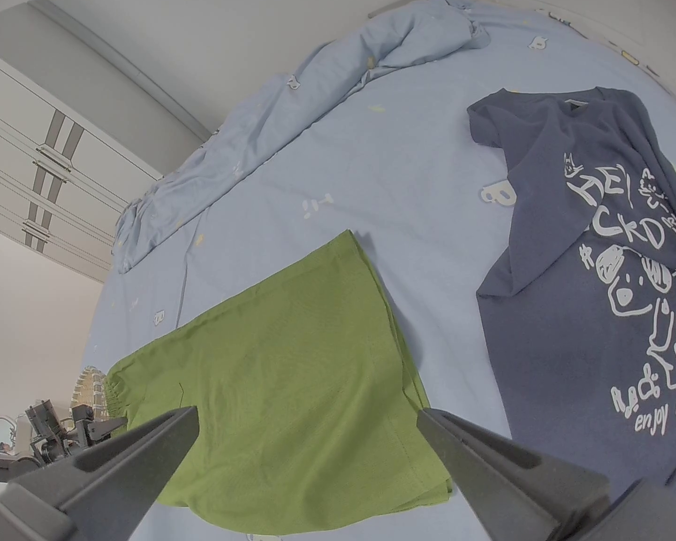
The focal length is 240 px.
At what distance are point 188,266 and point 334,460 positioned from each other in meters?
0.458

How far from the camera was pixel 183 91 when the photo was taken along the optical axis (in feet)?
3.502

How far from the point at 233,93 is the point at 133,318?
4.436 feet

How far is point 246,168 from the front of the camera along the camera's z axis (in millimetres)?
494

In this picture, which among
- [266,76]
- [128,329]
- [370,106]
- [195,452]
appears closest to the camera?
[195,452]

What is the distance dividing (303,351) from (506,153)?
293mm

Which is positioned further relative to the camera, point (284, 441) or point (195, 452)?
point (195, 452)

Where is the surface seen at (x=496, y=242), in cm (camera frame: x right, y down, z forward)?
(14.3, -2.7, 20.3)

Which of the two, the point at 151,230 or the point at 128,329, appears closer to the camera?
the point at 128,329

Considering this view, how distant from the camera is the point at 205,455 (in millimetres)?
191

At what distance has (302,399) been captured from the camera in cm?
19.1

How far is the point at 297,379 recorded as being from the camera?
0.674ft

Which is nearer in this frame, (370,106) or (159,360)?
(159,360)

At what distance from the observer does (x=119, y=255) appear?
740 mm

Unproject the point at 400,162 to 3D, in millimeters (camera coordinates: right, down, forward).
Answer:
(83, -139, 301)

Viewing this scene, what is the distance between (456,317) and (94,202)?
176.2 cm

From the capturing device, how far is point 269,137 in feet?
1.565

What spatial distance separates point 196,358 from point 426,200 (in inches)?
13.27

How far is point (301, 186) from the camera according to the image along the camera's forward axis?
375 millimetres

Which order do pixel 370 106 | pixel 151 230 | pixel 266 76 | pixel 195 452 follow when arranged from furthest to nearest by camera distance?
pixel 266 76 → pixel 151 230 → pixel 370 106 → pixel 195 452

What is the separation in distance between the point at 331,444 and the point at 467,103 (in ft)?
1.438

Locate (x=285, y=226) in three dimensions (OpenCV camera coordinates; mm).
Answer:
(-74, -64, 344)

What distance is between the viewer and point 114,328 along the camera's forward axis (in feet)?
1.826
